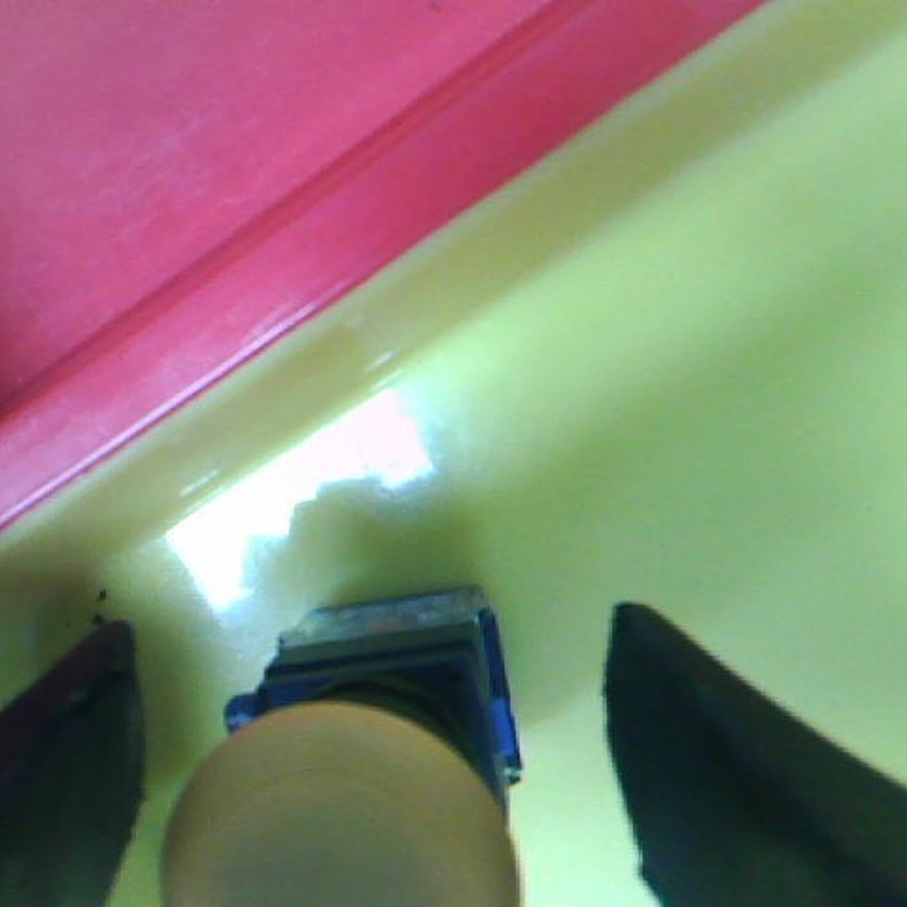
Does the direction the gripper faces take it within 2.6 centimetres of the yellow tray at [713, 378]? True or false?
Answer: false
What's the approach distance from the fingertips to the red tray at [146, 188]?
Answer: about 6 centimetres
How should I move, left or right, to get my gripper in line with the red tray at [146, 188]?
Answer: left
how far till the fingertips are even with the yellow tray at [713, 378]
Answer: about 4 centimetres
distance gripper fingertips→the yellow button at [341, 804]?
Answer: about 3 centimetres
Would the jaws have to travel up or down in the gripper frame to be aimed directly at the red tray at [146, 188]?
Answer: up
